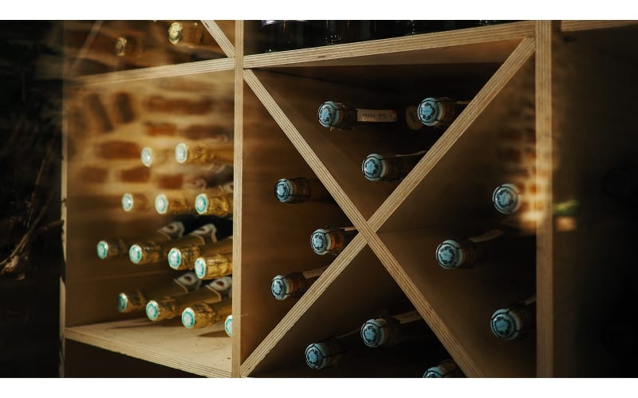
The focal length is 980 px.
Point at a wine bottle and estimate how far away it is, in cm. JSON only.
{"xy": [166, 245], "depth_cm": 165.1}
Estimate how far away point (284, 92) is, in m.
1.367
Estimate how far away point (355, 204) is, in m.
1.279
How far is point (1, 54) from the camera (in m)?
1.343
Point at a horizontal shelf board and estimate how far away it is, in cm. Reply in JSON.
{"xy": [409, 49], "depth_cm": 122.3}
